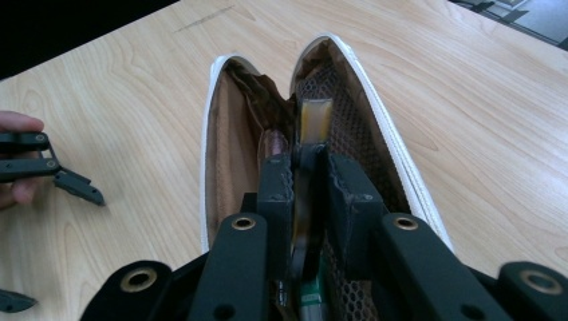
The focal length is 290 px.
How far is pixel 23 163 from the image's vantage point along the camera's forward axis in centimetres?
20.9

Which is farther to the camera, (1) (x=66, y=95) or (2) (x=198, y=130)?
(1) (x=66, y=95)

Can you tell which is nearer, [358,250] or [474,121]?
[358,250]

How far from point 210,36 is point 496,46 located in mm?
322

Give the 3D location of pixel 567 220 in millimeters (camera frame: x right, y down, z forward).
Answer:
(196, 41, 200)

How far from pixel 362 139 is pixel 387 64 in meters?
0.202

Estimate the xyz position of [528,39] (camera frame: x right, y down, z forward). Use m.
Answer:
(0.254, -0.125, 0.300)

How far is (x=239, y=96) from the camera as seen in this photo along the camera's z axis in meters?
0.191

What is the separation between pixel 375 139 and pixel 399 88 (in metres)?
0.183

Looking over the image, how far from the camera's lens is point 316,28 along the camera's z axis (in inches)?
13.80

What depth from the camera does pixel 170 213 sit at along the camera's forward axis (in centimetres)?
23.8

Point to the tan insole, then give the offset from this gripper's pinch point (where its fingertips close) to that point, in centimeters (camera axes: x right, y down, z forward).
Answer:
(231,134), offset (-3.7, -2.0, 4.3)

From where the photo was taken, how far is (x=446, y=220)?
0.209 meters

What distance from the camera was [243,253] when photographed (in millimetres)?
61

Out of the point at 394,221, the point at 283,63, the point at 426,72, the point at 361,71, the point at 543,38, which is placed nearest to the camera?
the point at 394,221

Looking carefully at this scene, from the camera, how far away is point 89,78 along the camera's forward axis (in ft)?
1.146

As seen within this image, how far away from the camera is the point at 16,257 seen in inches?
9.14

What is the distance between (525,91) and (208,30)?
0.353 metres
